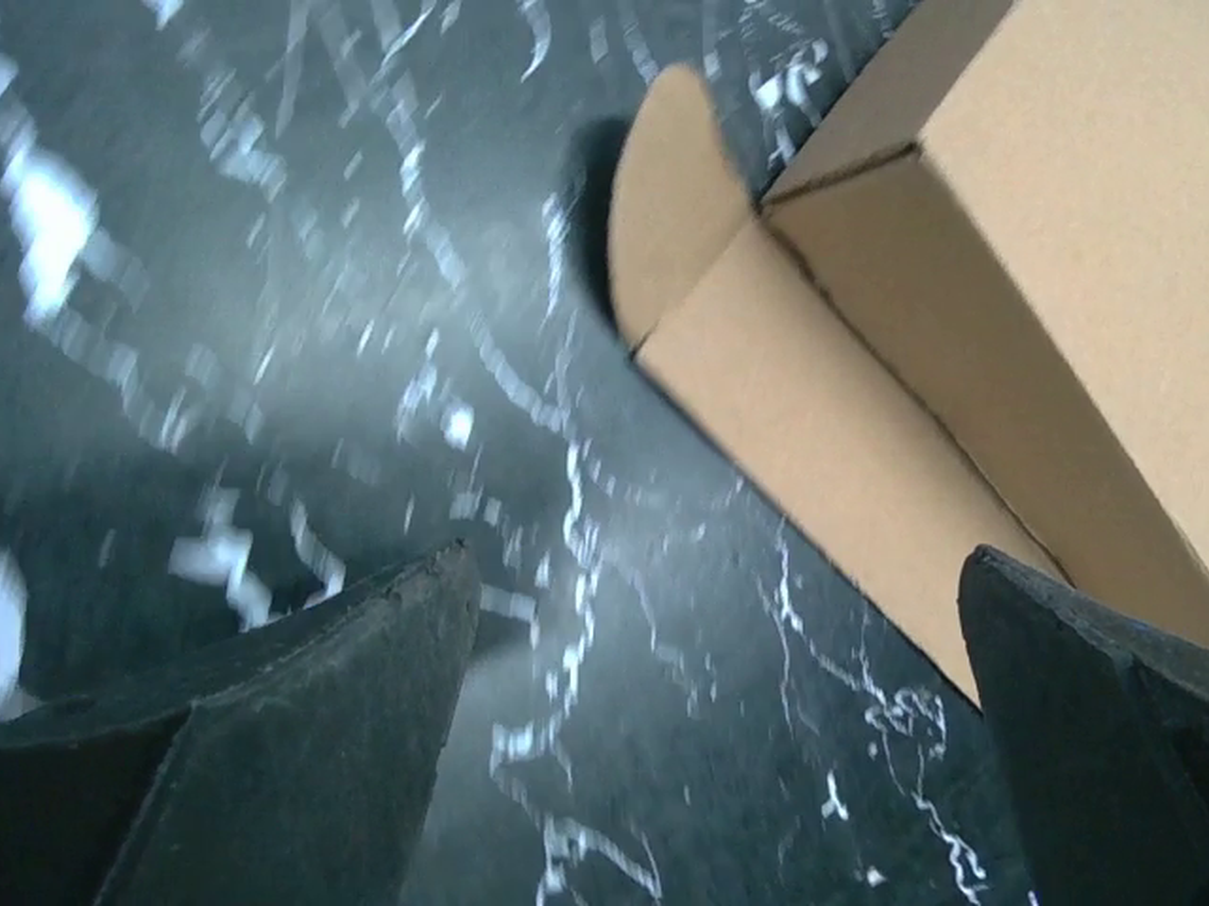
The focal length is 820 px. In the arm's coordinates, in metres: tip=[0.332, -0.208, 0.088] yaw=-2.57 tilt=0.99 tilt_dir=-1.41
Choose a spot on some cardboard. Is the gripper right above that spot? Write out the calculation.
Cardboard: pixel (1058, 329)
Where the gripper would land: (576, 530)
Gap right in the image ~ 0.103 m
Gap up in the image ~ 0.051 m
Image right, in the arm's axes = (cos(yaw), sin(yaw)) = (cos(-2.57), sin(-2.57)) = (-0.841, -0.541)
Image up, in the arm's axes = (-sin(yaw), cos(yaw)) = (0.541, -0.841)
Move = gap right * image right + gap up * image up = 0.103 * (-0.841, -0.541) + 0.051 * (0.541, -0.841) = (-0.059, -0.099) m
Target = tip + move = (0.332, -0.208) + (-0.059, -0.099) = (0.273, -0.307) m
Distance to move = sqrt((-0.059)**2 + (-0.099)**2) = 0.115 m
Lined up (within 0.02 m)? 0.115 >= 0.02, so no
